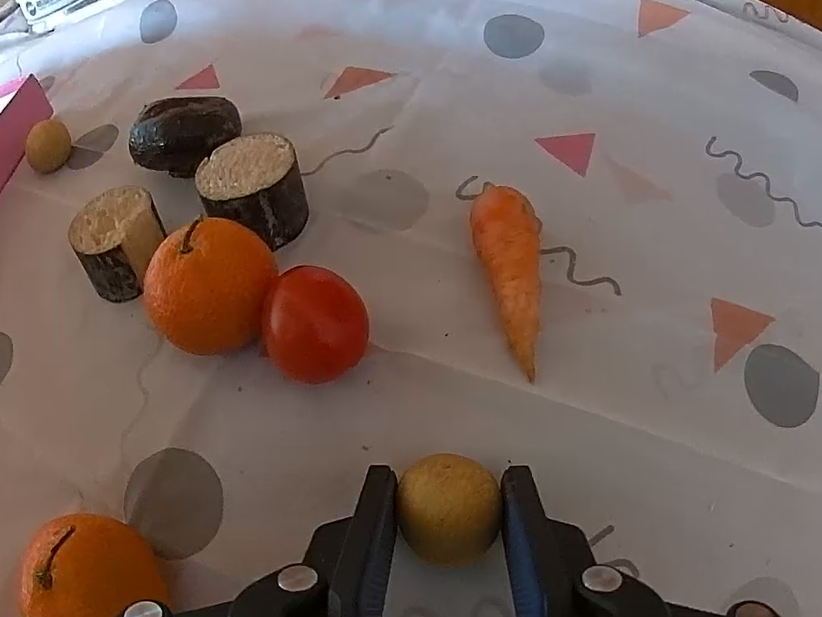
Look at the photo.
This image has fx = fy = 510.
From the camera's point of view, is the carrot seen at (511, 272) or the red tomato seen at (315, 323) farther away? The carrot.
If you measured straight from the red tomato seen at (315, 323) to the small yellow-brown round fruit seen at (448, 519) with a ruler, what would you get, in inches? 2.3 inches.
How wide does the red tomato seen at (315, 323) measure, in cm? 2.8 centimetres.
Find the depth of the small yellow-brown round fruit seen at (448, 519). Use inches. 4.2 inches.
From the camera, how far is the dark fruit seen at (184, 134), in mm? 158 millimetres.
